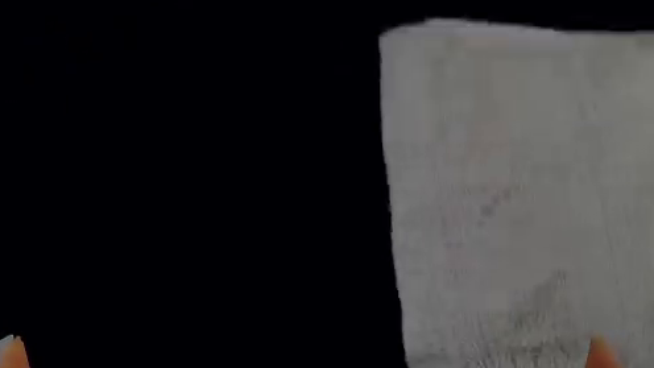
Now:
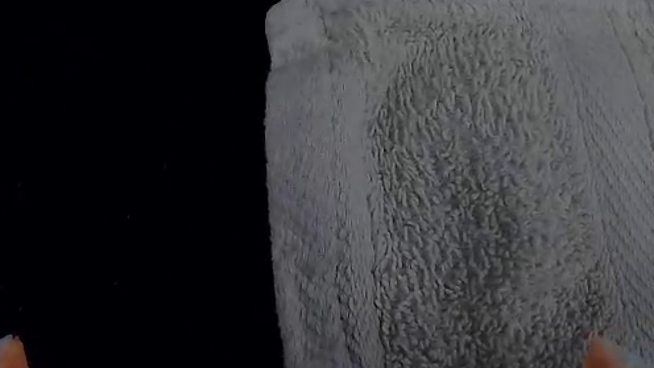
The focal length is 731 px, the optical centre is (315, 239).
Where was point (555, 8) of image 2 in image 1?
[518, 30]
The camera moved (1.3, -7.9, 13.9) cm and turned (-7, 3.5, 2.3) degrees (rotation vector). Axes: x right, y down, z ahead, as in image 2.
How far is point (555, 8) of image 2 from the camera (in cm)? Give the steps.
In image 1: (518, 30)
Lens distortion: too large to triangulate
Depth by eye: about 14.7 cm
